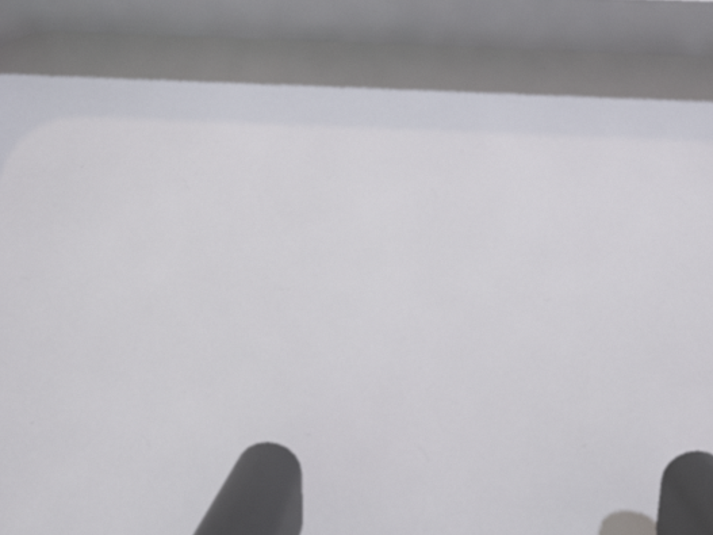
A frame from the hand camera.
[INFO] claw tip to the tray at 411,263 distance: 1.9 inches.
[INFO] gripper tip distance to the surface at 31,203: 4.3 inches.
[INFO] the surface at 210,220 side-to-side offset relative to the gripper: 2.2 inches left.
